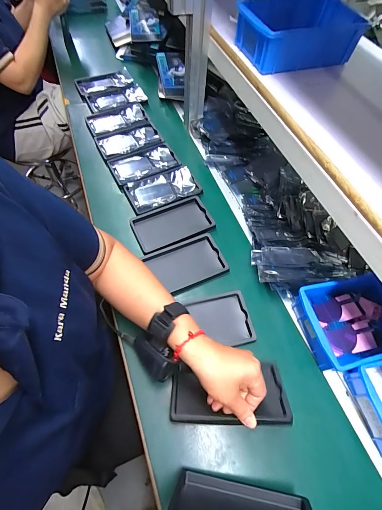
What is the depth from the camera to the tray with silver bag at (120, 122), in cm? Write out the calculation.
Edge pixels: (88, 128), (144, 111)
Real size parallel to the image plane ≈ 16.1 cm
Apparent size = √((144 − 88)² + (128 − 111)²) = 59 px
Focal length ≈ 270 px
Distance = focal length × real size ÷ apparent size = 270 × 16.1 ÷ 59 = 73.7 cm
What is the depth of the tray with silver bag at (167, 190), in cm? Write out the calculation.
Edge pixels: (129, 201), (193, 178)
Real size parallel to the image plane ≈ 15.6 cm
Apparent size = √((193 − 129)² + (201 − 178)²) = 68 px
Distance = focal length × real size ÷ apparent size = 270 × 15.6 ÷ 68 = 61.9 cm
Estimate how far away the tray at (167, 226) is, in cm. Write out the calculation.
Edge pixels: (136, 239), (207, 211)
Real size parallel to the image plane ≈ 15.8 cm
Apparent size = √((207 − 136)² + (239 − 211)²) = 76 px
Distance = focal length × real size ÷ apparent size = 270 × 15.8 ÷ 76 = 56.1 cm
